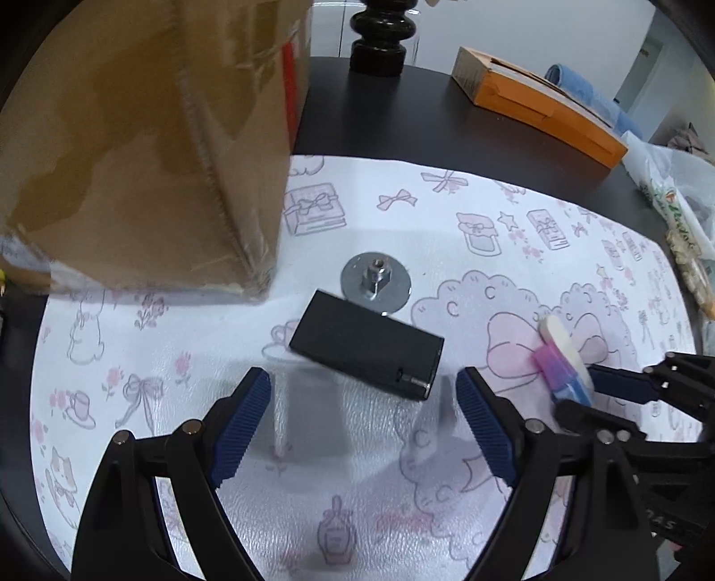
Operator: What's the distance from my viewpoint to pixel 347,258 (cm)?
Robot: about 14.6 centimetres
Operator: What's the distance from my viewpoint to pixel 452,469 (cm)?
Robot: about 10.5 centimetres
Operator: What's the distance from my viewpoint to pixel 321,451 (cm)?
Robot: about 10.3 centimetres
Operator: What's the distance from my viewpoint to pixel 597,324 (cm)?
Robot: about 15.0 centimetres
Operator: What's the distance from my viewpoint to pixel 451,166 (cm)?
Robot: about 19.9 centimetres
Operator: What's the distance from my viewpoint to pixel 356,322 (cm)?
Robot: about 12.1 centimetres
